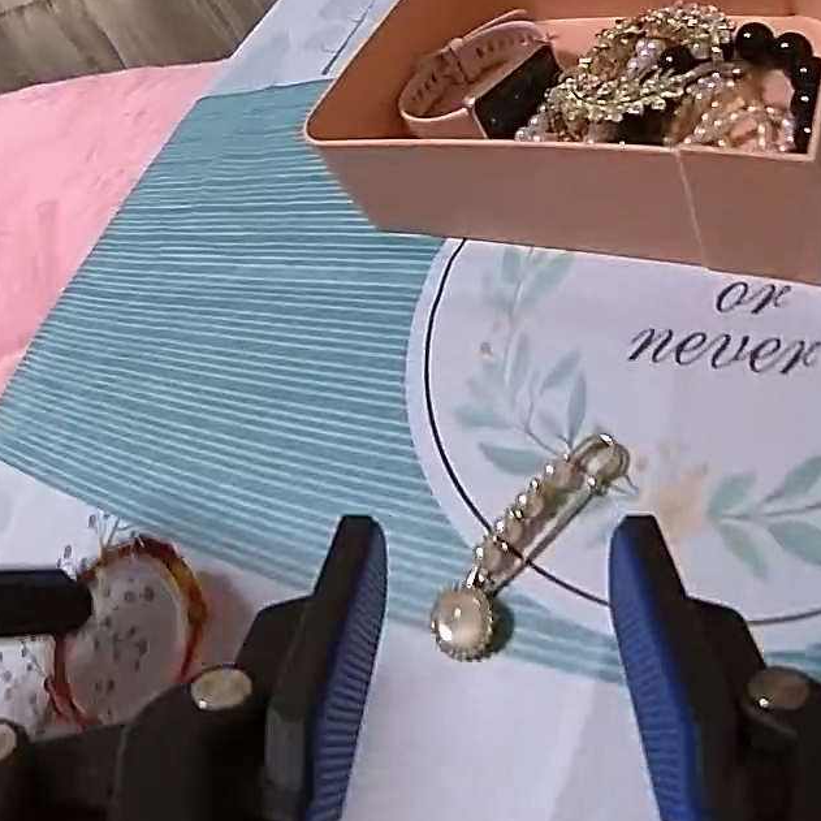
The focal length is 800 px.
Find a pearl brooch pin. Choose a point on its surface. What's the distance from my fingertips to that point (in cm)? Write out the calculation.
Where the fingertips would meet: pixel (503, 549), depth ≈ 12.9 cm
Pearl brooch pin: pixel (521, 541), depth ≈ 20.1 cm
Ahead = object depth − fingertip depth = 20.1 − 12.9 = 7.2 cm
Right of the fingertips ≈ 0.5 cm
Down from the fingertips ≈ 1.8 cm
Distance = √(ahead² + right² + down²) = √(7.2² + 0.5² + 1.8²) = 7.4 cm
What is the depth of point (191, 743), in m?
0.069
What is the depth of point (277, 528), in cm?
23.2
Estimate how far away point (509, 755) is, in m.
0.169
